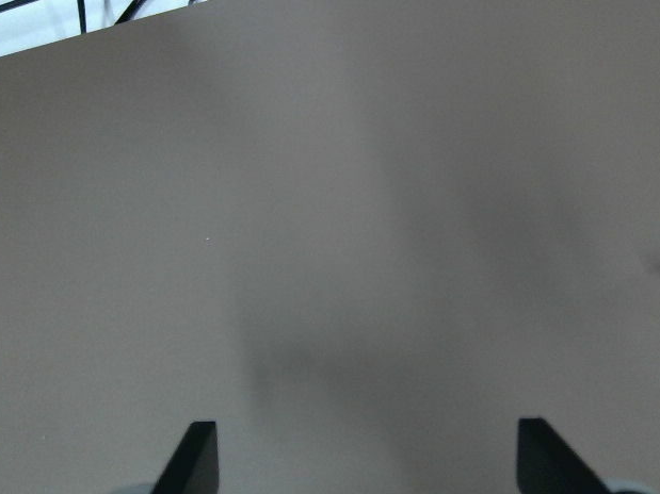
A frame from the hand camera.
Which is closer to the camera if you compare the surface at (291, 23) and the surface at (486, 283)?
the surface at (486, 283)

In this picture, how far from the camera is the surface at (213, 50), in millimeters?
about 297 millimeters

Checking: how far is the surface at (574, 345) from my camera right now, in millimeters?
about 223 millimeters

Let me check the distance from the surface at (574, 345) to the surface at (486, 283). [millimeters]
about 46 millimeters

